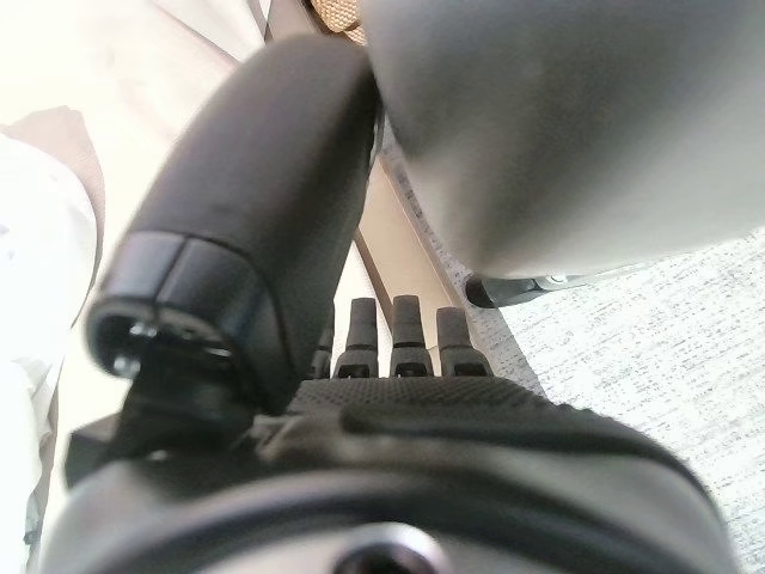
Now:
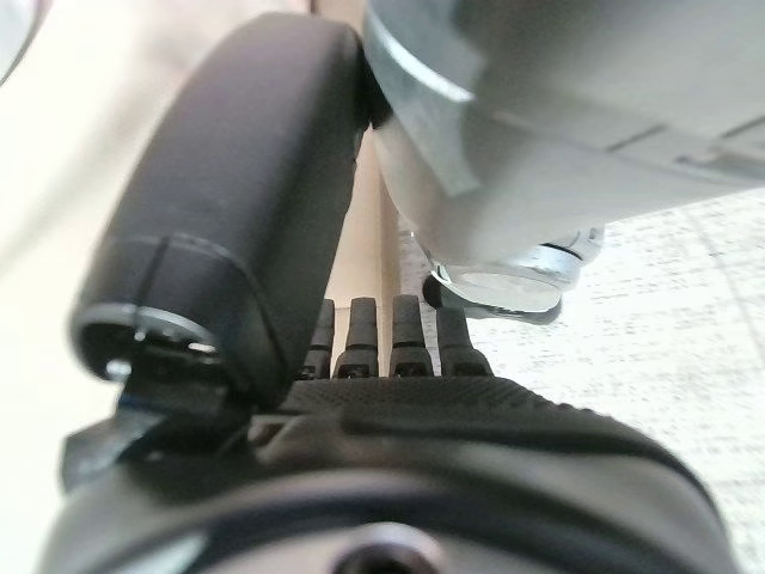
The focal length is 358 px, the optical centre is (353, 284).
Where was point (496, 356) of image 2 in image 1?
[562, 325]
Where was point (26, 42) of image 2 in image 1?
[102, 236]
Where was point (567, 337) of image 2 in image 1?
[615, 284]
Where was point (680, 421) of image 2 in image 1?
[740, 314]
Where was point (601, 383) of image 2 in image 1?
[662, 310]
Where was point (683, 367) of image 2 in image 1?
[721, 269]
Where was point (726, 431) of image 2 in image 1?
out of view
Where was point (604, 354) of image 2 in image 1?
[652, 285]
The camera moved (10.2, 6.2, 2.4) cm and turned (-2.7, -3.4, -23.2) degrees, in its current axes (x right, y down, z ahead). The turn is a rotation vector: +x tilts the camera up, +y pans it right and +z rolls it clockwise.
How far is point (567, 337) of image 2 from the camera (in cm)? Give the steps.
Match in image 1: (615, 284)
Lens distortion: small
Without the rotation = (615, 284) rotated by (2.7, 3.4, 23.2) degrees = (628, 379)
Disparity in x = 628 - 567 = 61 px
Pixels from centre = 628 - 353 = 275 px
Depth = (focal length * move right - pixels from centre * move ahead) / disparity = (358 * 10.2 - 275 * 2.4) / 61 = (3651.6 - 660) / 61 = 2991.6 / 61 = 49.0 cm
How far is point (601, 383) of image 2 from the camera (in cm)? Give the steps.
Match in image 1: (662, 310)
Lens distortion: small
Without the rotation = (662, 310) rotated by (2.7, 3.4, 23.2) degrees = (663, 423)
Disparity in x = 663 - 601 = 62 px
Pixels from centre = 663 - 353 = 310 px
Depth = (focal length * move right - pixels from centre * move ahead) / disparity = (358 * 10.2 - 310 * 2.4) / 62 = (3651.6 - 744) / 62 = 2907.6 / 62 = 46.9 cm
